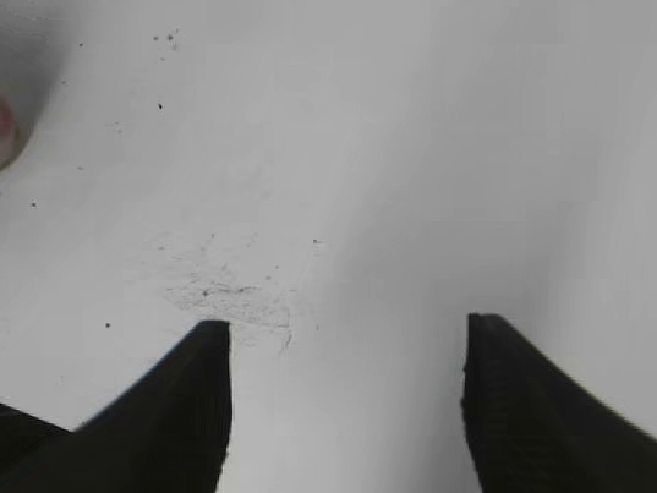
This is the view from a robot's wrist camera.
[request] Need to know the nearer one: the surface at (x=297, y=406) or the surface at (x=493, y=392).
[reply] the surface at (x=493, y=392)
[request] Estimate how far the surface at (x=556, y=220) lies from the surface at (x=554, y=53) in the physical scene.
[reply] 123 millimetres
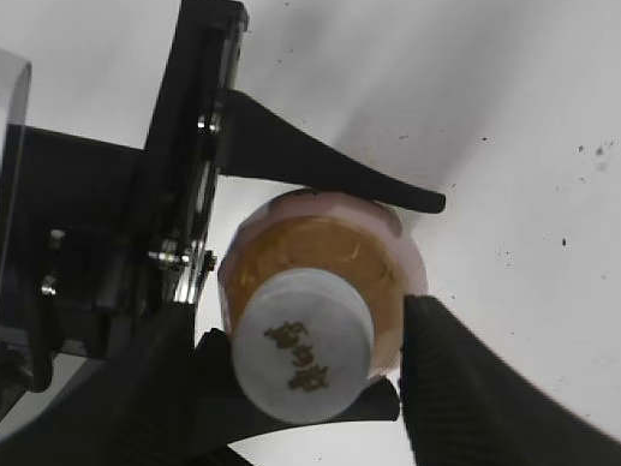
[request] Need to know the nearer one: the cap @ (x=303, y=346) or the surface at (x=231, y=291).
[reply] the cap @ (x=303, y=346)
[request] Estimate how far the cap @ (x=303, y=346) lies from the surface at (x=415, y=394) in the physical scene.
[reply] 22 millimetres
